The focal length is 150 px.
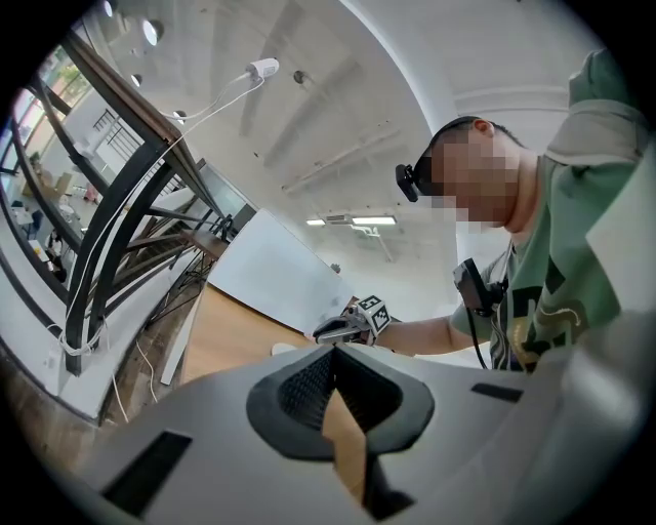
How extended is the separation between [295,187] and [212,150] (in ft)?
11.512

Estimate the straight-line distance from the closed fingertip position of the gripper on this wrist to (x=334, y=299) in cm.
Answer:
46.4

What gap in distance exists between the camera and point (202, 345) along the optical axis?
17.2 cm

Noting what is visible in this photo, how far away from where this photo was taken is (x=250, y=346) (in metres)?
0.264

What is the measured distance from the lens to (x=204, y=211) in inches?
203.91

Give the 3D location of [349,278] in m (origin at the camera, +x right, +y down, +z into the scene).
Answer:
(0.580, 0.416, 4.824)

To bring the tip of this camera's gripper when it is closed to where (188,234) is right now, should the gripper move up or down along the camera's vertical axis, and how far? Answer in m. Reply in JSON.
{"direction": "up", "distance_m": 0.237}

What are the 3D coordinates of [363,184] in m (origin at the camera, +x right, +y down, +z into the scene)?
(0.751, -1.867, 3.272)

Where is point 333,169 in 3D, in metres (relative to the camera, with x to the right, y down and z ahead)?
(0.073, -2.301, 3.371)

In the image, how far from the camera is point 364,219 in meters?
3.407

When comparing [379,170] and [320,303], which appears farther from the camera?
[379,170]

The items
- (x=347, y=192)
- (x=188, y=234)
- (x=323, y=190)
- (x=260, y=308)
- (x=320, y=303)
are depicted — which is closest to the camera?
(x=260, y=308)

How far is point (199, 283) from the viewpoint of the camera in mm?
1887

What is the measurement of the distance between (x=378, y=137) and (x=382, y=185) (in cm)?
100.8

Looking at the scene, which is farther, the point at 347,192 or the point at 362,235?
the point at 362,235

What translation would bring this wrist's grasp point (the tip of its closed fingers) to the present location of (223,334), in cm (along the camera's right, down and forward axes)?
(-20.2, 7.3, 12.5)

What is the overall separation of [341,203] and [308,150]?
1759 millimetres

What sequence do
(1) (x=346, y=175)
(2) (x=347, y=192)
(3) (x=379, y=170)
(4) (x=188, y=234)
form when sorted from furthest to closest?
(2) (x=347, y=192), (1) (x=346, y=175), (3) (x=379, y=170), (4) (x=188, y=234)

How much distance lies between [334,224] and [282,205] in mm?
2881

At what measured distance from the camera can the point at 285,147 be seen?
3678mm

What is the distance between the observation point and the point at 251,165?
4939mm

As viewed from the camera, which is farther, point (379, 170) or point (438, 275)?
point (438, 275)

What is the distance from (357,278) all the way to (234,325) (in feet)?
14.664

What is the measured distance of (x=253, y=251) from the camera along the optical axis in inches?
15.03

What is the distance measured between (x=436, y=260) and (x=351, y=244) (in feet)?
9.893

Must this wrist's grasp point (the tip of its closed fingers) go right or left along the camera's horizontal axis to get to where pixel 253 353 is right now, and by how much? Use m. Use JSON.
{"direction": "left", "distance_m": 0.152}

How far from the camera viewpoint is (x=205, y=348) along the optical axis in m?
0.171
